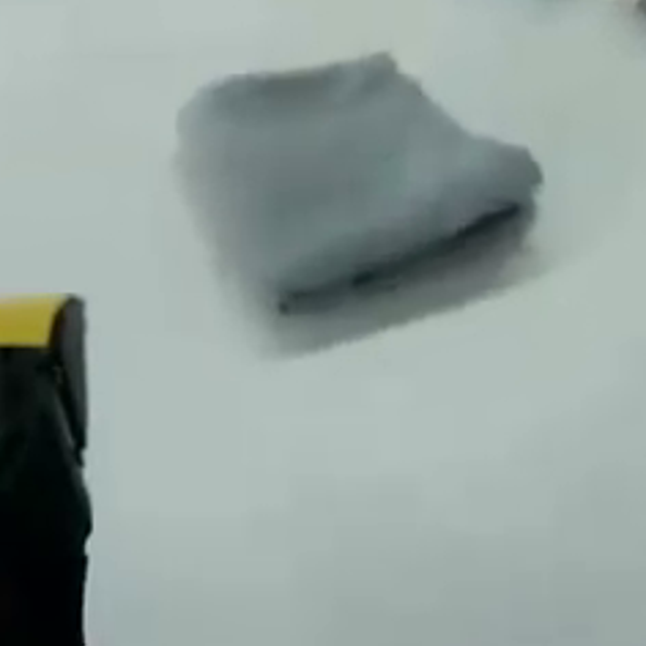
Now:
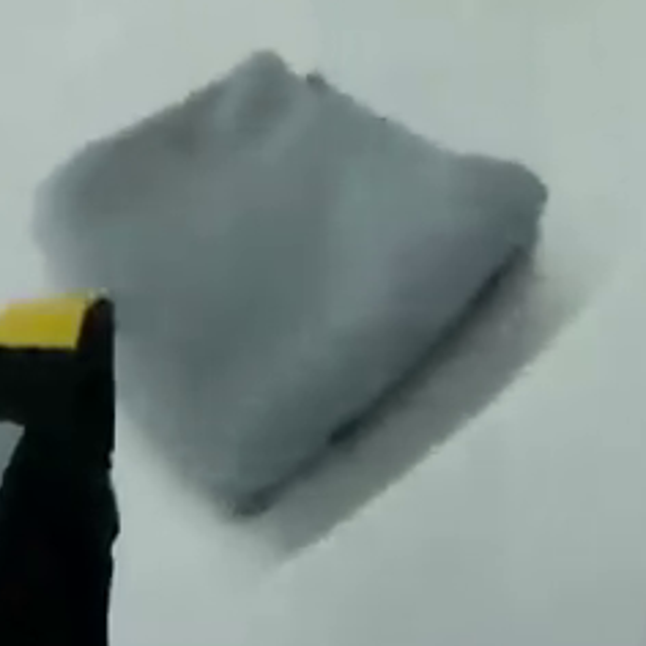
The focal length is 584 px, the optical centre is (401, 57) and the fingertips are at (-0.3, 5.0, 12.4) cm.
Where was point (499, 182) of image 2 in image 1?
[509, 160]
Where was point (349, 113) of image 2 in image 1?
[424, 104]
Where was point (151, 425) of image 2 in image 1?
[233, 238]
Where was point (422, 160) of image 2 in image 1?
[467, 140]
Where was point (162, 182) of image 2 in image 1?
[289, 110]
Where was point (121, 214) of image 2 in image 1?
[255, 124]
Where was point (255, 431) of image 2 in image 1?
[303, 260]
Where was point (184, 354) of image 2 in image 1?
[271, 205]
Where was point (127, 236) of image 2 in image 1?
[253, 136]
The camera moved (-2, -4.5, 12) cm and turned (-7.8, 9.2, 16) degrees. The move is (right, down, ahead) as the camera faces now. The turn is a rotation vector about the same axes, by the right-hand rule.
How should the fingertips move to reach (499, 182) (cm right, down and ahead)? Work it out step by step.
Same point in image 1: (509, 160)
Lens distortion: small
Corrected for the turn = (509, 160) rotated by (7.8, -9.2, -16) degrees = (427, 59)
Disparity in y = 59 - 182 = -123 px
Pixels from centre = 59 - 57 = 2 px
Depth = (focal length × move down - pixels from centre × move ahead) / disparity = (584 × (-4.5) - 2 × 12) / (-123) = (-2628 - 24) / (-123) = -2652 / (-123) = 21.6 cm
Right of the camera = (x - centre x) × depth / focal length = (499 - 401) × 21.6 / 584 = 3.6 cm
Down from the camera = (y - centre y) × depth / focal length = (182 - 57) × 21.6 / 584 = 4.6 cm
From the fingertips = (right, down, depth) - fingertips = (3.6, 4.6, 21.6) - (-0.3, 5.0, 12.4) = (3.9, -0.4, 9.2) cm
Between the fingers? no
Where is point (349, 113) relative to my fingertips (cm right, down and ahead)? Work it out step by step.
Same point in image 1: (424, 104)
Lens distortion: small
Corrected for the turn = (424, 104) rotated by (7.8, -9.2, -16) degrees = (332, 30)
Disparity in y = 30 - 113 = -83 px
Pixels from centre = 30 - 57 = -27 px
Depth = (focal length × move down - pixels from centre × move ahead) / disparity = (584 × (-4.5) - (-27) × 12) / (-83) = (-2628 - (-324)) / (-83) = -2304 / (-83) = 27.8 cm
Right of the camera = (x - centre x) × depth / focal length = (349 - 401) × 27.8 / 584 = -2.5 cm
Down from the camera = (y - centre y) × depth / focal length = (113 - 57) × 27.8 / 584 = 2.7 cm
From the fingertips = (right, down, depth) - fingertips = (-2.5, 2.7, 27.8) - (-0.3, 5.0, 12.4) = (-2.2, -2.3, 15.4) cm
Between the fingers? no
